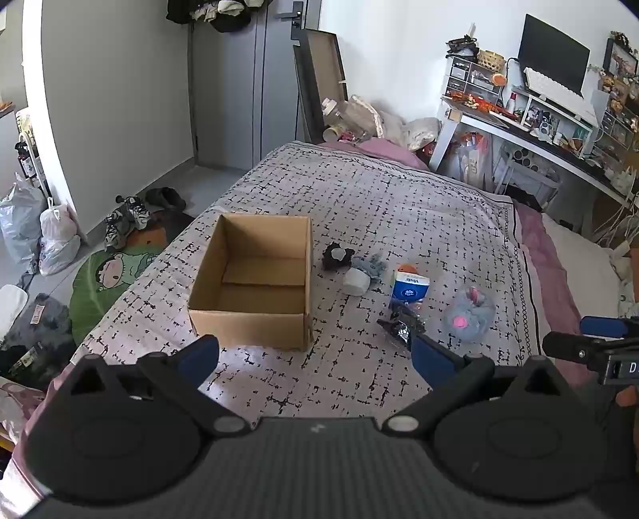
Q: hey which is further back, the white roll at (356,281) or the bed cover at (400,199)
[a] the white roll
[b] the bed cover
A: b
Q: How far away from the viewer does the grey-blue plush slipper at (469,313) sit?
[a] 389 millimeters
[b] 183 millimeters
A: a
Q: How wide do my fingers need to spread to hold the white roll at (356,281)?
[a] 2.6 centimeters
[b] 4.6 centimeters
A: b
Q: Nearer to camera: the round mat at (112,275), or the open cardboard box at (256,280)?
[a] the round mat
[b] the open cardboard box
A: b
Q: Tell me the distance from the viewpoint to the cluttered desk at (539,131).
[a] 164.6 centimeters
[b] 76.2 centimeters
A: b
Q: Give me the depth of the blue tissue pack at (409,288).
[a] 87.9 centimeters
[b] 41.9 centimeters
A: b
